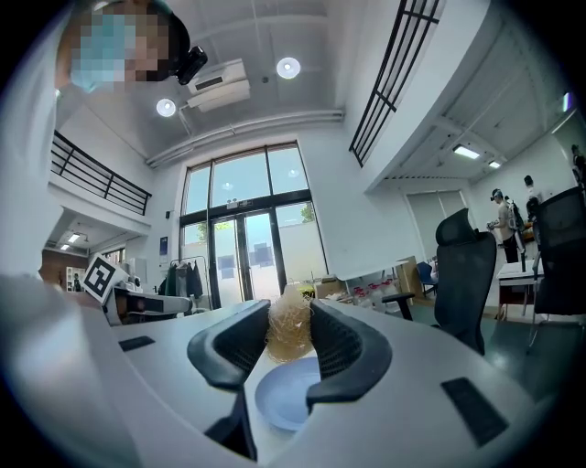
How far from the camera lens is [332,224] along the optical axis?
270.7cm

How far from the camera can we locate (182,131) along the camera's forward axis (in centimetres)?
312.7

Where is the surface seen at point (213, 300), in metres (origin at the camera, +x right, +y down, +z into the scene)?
(-1.725, 1.560, 2.662)

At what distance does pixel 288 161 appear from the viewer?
348.7 cm

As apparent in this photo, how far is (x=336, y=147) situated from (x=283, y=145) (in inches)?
58.59

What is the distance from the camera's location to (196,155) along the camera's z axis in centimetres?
329.7

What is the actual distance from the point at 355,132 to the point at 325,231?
2447 mm

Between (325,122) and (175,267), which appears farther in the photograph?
(325,122)

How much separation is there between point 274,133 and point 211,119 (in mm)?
2074

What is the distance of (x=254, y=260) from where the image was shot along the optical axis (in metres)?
2.864

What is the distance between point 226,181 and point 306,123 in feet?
9.072

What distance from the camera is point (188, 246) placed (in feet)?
9.815

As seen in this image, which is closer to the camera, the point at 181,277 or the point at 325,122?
the point at 181,277

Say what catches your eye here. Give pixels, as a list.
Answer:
- sponge (291,332)
- plate (288,396)

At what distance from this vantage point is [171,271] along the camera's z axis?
2.323 meters

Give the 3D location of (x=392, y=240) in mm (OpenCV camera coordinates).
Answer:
(2143, 215, 2532)

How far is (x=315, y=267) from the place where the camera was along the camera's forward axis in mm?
2777

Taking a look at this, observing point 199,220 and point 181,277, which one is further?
point 199,220
